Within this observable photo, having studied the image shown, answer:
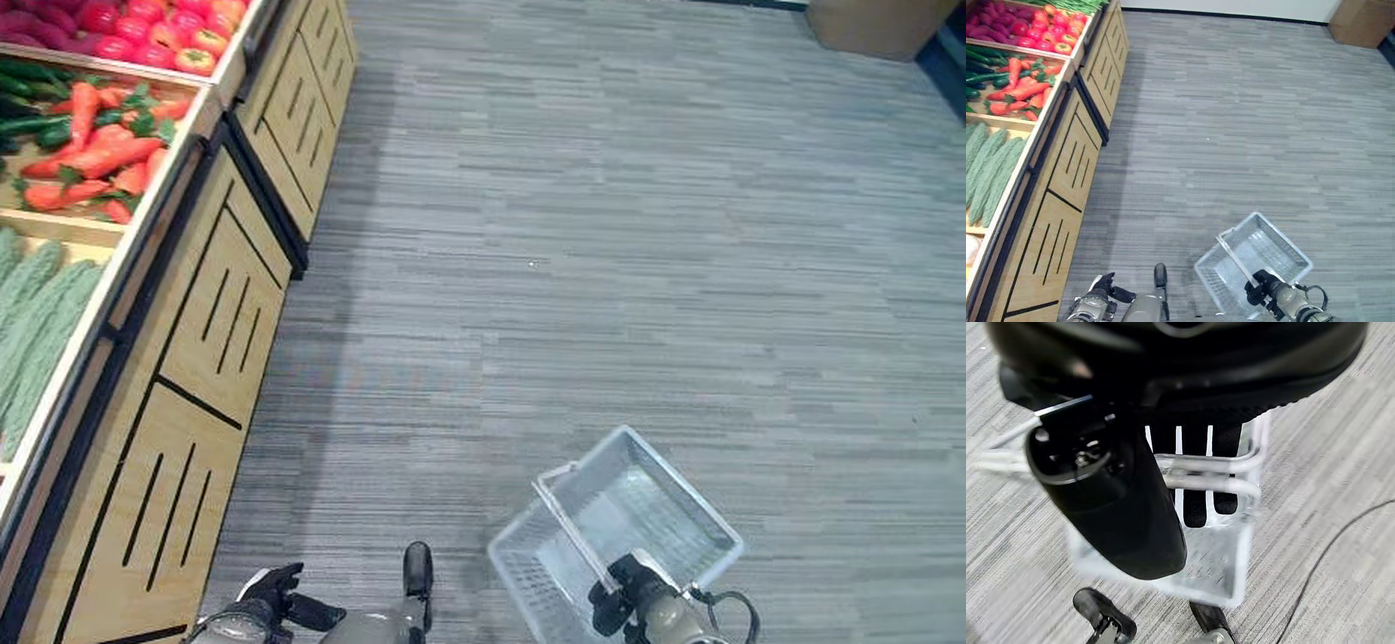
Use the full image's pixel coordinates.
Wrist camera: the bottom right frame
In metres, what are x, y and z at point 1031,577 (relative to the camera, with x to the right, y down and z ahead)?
(-0.445, 0.264, 0.603)

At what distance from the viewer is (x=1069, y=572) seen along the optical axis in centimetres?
60.3

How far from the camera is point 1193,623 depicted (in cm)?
56.4

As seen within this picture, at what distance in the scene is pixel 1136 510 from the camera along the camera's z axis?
0.213ft

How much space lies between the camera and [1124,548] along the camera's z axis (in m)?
0.070

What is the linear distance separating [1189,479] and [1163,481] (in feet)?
0.109

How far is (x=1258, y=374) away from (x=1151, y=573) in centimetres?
8.3

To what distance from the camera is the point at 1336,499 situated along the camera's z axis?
61.6 centimetres

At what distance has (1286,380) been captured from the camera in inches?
2.04

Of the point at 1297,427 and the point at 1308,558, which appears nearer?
the point at 1308,558

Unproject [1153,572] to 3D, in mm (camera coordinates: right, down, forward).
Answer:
(-12, 36, 89)

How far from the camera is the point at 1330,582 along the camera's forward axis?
0.570 m

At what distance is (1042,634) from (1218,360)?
79.0 cm

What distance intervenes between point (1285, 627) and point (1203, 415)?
0.687 metres

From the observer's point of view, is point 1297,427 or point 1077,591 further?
point 1297,427

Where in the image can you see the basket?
[1211, 464]

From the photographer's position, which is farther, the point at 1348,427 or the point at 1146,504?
the point at 1348,427

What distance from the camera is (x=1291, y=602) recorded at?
1.848 feet
